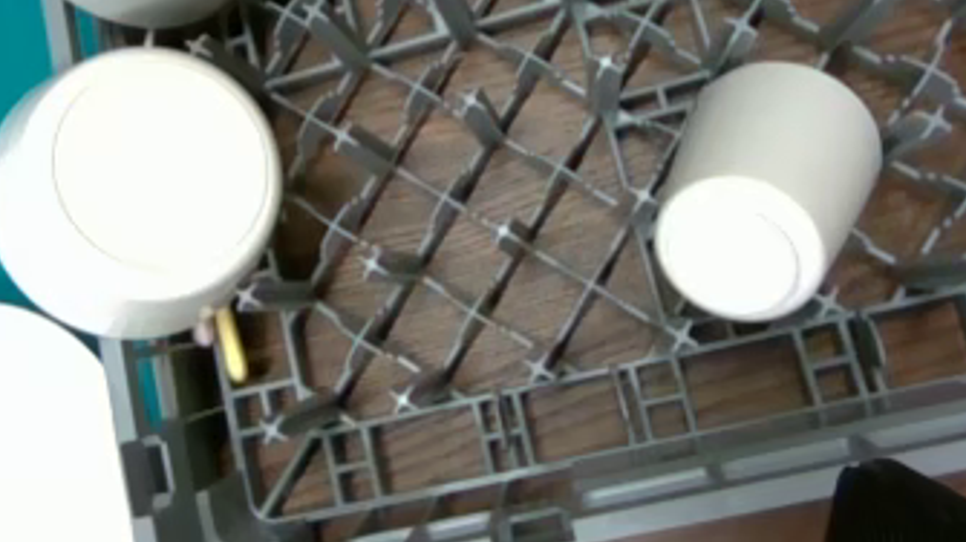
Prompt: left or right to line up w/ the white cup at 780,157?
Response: Right.

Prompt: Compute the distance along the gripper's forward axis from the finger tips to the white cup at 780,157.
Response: It's 21.9 cm.

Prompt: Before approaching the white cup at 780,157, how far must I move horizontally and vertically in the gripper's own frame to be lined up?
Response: Move 13.1 cm to the right and 5.9 cm down.

